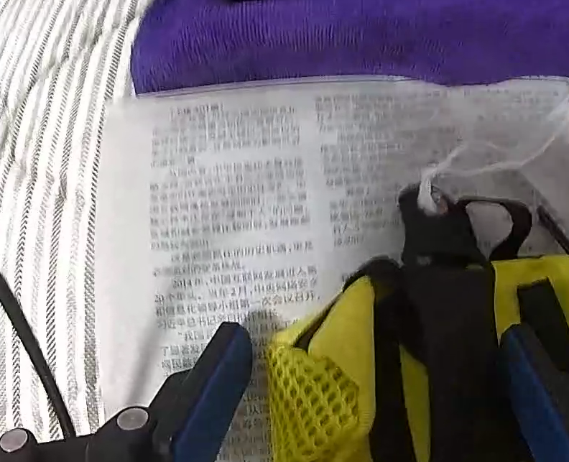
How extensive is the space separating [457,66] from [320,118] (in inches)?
2.16

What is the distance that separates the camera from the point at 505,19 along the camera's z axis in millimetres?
128

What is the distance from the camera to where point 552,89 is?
0.496 ft

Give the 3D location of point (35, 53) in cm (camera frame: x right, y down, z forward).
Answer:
(-12.9, -8.4, 18.3)

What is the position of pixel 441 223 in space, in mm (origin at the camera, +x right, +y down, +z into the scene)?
(45, -2, 120)

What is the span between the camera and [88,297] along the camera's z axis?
0.135 metres

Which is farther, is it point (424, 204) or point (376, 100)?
point (376, 100)

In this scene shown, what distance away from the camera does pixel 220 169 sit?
0.143 meters

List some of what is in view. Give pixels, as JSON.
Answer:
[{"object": "white string", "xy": [427, 189]}]

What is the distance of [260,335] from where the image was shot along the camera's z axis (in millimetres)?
124

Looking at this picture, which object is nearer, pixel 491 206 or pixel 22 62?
pixel 491 206

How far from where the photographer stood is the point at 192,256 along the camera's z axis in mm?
134

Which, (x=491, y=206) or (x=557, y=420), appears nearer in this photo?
(x=557, y=420)

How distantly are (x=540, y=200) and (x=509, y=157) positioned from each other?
19mm

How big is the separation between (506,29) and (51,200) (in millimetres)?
178

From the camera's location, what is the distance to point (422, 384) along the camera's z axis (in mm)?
97

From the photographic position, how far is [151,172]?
144 millimetres

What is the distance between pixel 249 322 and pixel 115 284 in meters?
0.045
